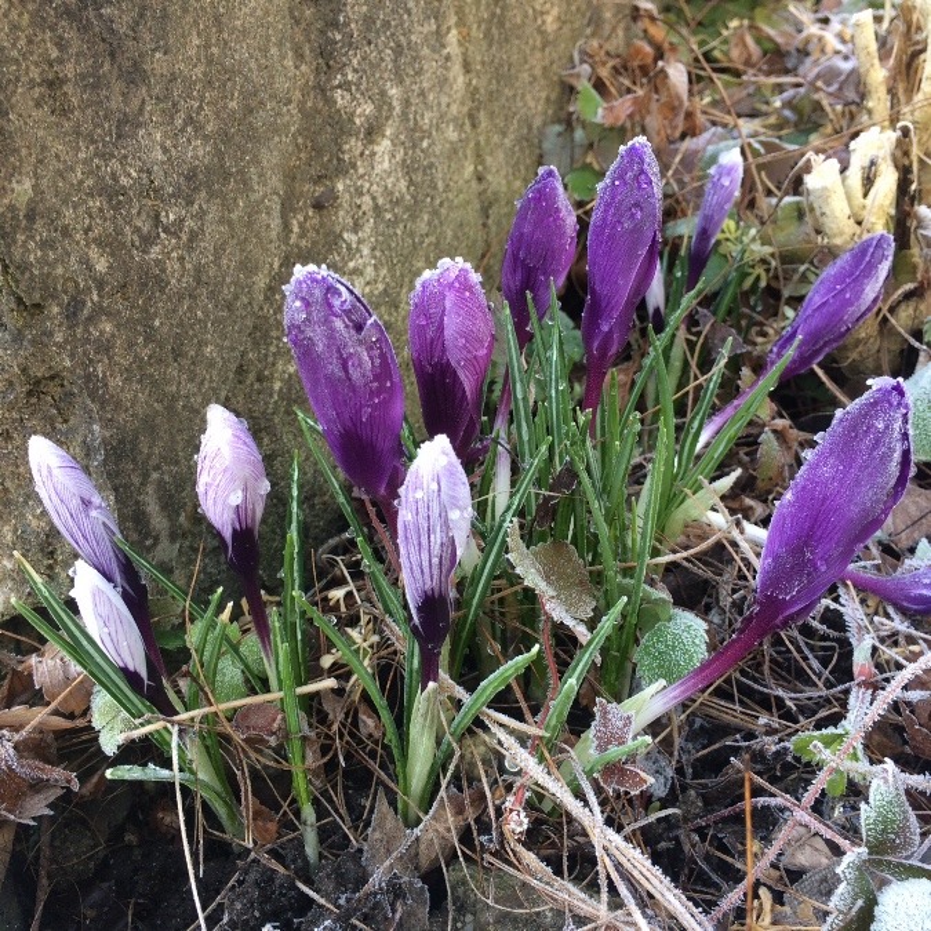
direct distance the spot at (293, 213)–the purple petal at (621, 258) - 97 millimetres
the spot at (293, 213) depth (from camera) - 379 millimetres
the frosted green leaf at (888, 817) to the spot at (359, 444) straight line - 132 millimetres
lens-to-purple petal at (621, 258) distance - 327 millimetres
the green leaf at (672, 648) to the spot at (266, 346) dist - 132 millimetres
